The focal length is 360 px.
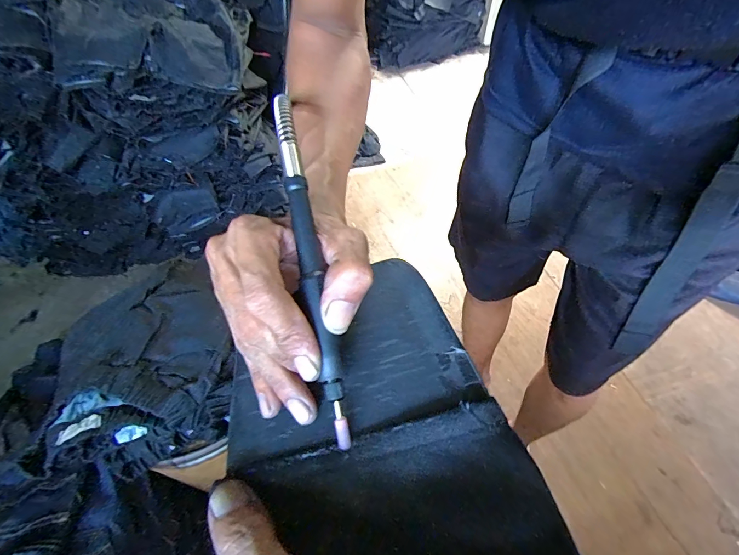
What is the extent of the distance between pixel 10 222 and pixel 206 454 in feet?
5.087

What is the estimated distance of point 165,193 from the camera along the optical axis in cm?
108.9

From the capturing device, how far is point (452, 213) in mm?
2616

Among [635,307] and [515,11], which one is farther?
[635,307]

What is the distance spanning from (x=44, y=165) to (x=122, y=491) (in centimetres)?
93.4

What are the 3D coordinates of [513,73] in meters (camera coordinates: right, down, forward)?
(0.162, -0.228, 0.403)

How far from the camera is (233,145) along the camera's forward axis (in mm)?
1048

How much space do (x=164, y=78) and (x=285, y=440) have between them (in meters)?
1.075

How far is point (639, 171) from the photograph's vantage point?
1.219 feet

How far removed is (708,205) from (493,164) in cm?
21.9

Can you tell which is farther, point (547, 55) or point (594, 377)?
point (594, 377)

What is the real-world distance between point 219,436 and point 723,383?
136.8 centimetres

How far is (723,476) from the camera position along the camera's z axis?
0.884 meters

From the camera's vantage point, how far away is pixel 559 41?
0.339 meters

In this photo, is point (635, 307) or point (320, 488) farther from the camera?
point (635, 307)

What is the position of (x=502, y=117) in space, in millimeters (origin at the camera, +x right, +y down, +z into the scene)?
(162, -194, 436)

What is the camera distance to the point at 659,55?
303 millimetres

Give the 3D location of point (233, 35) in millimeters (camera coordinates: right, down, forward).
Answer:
(-384, -682, 1016)

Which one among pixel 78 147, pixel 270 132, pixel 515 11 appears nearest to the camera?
pixel 515 11

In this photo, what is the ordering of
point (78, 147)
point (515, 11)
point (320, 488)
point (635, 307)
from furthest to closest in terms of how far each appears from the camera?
point (78, 147) > point (635, 307) > point (515, 11) > point (320, 488)

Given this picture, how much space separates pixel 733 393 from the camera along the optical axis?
3.382 ft

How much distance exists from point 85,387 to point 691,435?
1353 millimetres

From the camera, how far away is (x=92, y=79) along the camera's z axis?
90.4 centimetres
